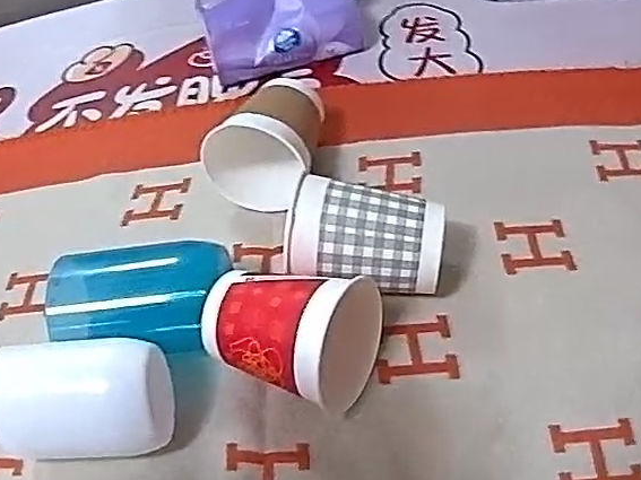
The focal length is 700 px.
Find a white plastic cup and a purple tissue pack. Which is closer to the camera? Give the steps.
White plastic cup: pixel (80, 399), depth ≈ 35.0 cm
Purple tissue pack: pixel (279, 32), depth ≈ 56.6 cm
Compare the depths: 35.0 < 56.6
Closer: white plastic cup
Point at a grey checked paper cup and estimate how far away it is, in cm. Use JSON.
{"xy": [365, 234], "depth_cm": 37.8}
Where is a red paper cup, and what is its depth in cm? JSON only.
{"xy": [295, 334], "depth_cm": 33.9}
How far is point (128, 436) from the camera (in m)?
0.357
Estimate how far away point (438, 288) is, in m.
0.415
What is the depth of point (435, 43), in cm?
58.5
